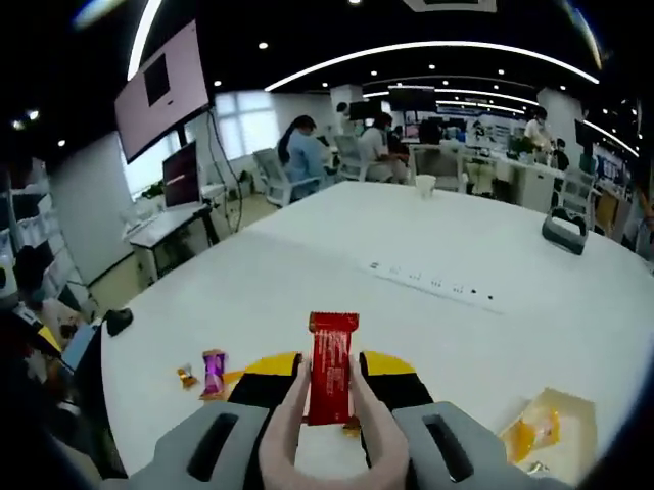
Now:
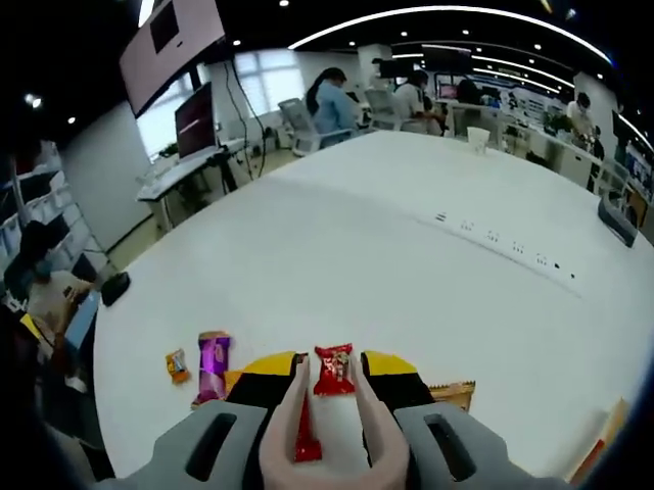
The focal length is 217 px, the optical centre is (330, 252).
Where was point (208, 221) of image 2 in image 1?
[198, 270]
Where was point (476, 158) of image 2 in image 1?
[422, 203]
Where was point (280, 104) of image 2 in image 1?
[255, 152]
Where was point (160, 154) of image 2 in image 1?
[143, 194]
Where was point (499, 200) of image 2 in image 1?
[432, 242]
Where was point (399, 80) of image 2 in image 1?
[367, 121]
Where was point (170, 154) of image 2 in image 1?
[152, 196]
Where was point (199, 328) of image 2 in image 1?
[201, 349]
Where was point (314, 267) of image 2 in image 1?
[280, 307]
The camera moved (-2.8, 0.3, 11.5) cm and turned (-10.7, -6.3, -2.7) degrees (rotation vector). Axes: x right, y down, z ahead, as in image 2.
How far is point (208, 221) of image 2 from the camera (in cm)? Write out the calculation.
Same point in image 1: (198, 270)
Lens distortion: too large to triangulate
Estimated depth ~ 42.2 cm
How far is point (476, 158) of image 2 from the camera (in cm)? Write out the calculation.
Same point in image 1: (422, 203)
Lens distortion: too large to triangulate
Estimated depth ~ 46.9 cm
